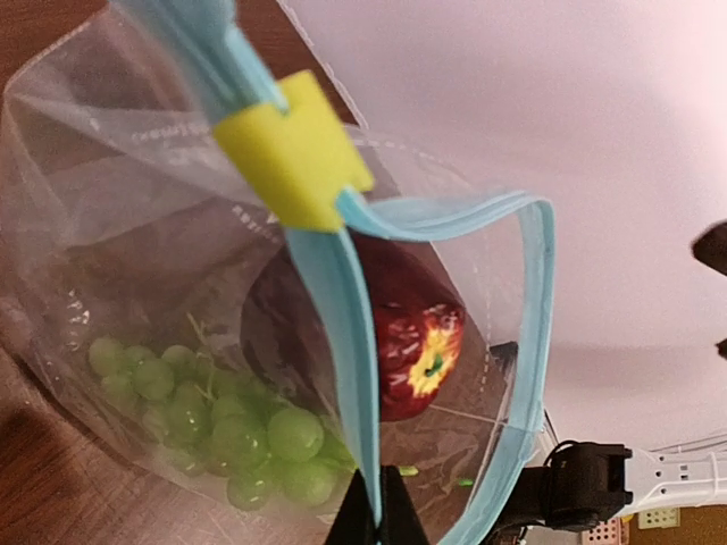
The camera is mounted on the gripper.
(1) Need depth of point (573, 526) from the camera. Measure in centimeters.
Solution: 27.7cm
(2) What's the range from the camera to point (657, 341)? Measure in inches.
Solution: 16.8in
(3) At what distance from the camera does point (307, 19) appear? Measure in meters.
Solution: 0.414m
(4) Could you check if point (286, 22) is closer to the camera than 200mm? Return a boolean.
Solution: false
